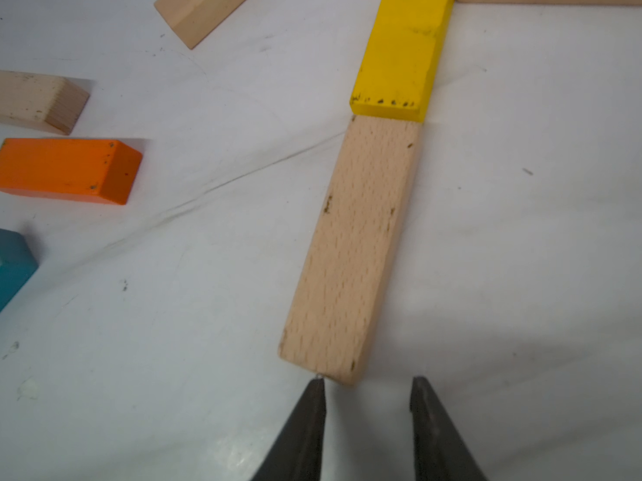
The off-center distance of the yellow block located at (393,87) from the gripper centerline is 1 centimeter right.
The fingertips would draw even with the orange block located at (59,169) after a forward move of 8 centimeters.
The side offset from the fingertips to the beige block located at (335,306) works out to 1 centimeter left.
Ignoring sideways offset, the yellow block located at (393,87) is ahead of the fingertips along the tool axis by 6 centimeters.
To grasp the orange block located at (59,169), the jaws have to slide left.
In the wrist camera frame, the gripper points at the yellow block located at (393,87) by going up.
